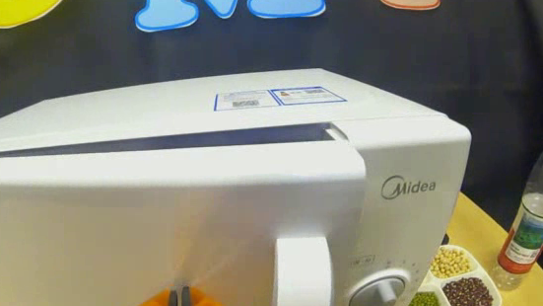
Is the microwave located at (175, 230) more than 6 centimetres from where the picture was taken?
yes
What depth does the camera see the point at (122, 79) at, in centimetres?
Measured from the camera, the point at (122, 79) is 55.1 centimetres away.
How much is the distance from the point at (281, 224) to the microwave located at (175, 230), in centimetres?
A string stretched from the point at (281, 224) to the microwave located at (175, 230) would measure 4.1 centimetres.
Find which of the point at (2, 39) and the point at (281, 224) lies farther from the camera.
Of the point at (2, 39) and the point at (281, 224), the more distant from the viewpoint is the point at (2, 39).
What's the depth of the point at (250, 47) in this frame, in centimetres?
The depth of the point at (250, 47) is 56.9 centimetres.
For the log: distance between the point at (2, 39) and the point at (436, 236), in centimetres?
The 3D distance between the point at (2, 39) and the point at (436, 236) comes to 77.7 centimetres.
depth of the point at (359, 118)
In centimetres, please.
Along the camera's viewing axis, the point at (359, 118) is 15.6 centimetres out.
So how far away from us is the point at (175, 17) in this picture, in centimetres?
Looking through the camera, the point at (175, 17) is about 52.8 centimetres away.
